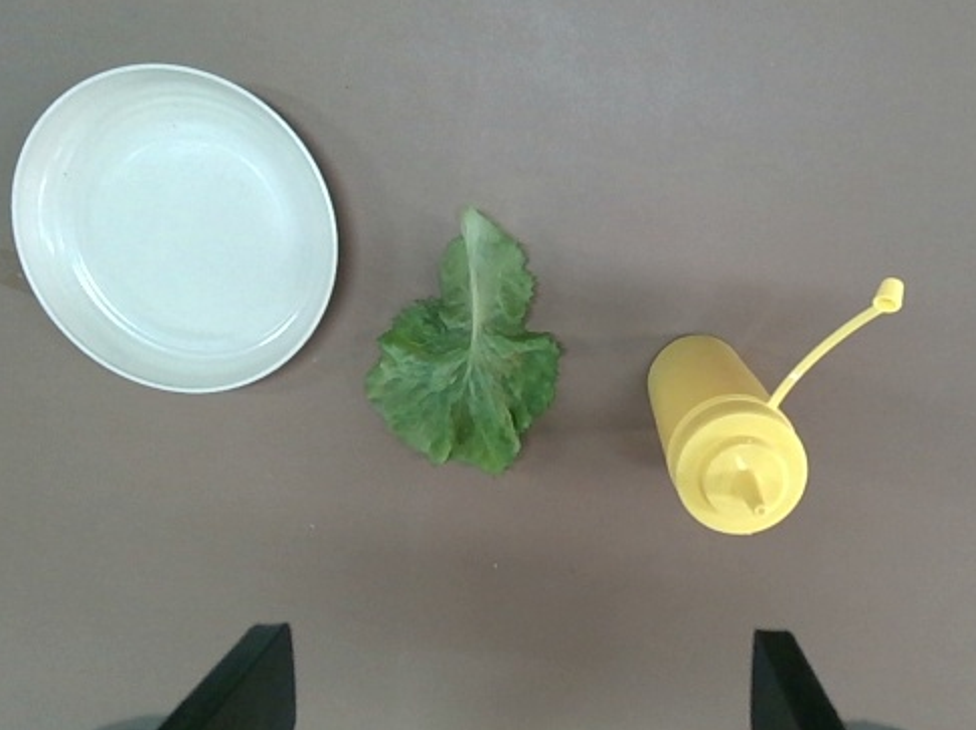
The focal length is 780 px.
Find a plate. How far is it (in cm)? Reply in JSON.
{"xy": [178, 222], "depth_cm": 48.9}
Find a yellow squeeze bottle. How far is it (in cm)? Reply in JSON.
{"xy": [735, 453], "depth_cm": 34.8}
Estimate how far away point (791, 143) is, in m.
0.48
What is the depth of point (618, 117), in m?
0.47
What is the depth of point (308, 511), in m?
0.54
